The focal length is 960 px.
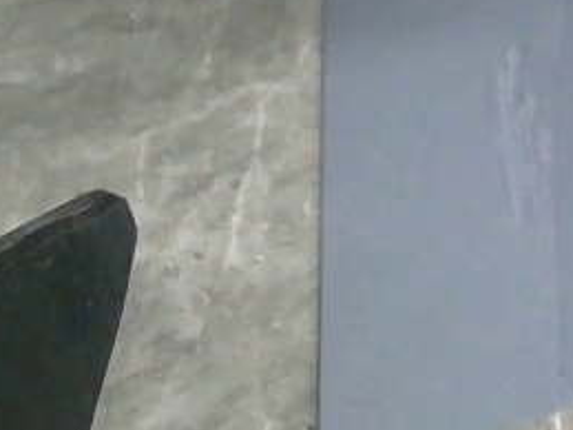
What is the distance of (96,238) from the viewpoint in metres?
0.141

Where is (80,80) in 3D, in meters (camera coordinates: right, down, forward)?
(-0.051, -0.034, 0.248)

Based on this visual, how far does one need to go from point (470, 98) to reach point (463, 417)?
0.107 m

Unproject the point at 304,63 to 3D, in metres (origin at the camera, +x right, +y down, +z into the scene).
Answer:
(0.006, -0.044, 0.273)

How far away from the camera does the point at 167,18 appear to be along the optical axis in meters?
0.254

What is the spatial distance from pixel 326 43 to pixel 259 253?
0.207 ft

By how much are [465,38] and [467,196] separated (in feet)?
0.166

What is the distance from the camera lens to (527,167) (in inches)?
12.35

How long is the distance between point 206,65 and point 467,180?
0.095m

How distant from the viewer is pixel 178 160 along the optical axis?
0.264 metres

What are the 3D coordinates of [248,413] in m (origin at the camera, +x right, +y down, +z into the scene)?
(-0.009, 0.056, 0.290)

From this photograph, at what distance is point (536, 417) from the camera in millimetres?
338

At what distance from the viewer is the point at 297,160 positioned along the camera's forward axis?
27.9cm

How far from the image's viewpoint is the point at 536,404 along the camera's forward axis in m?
0.336

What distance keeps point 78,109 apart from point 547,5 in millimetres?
156

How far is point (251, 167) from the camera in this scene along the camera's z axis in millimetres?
273

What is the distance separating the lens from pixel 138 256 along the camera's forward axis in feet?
0.868
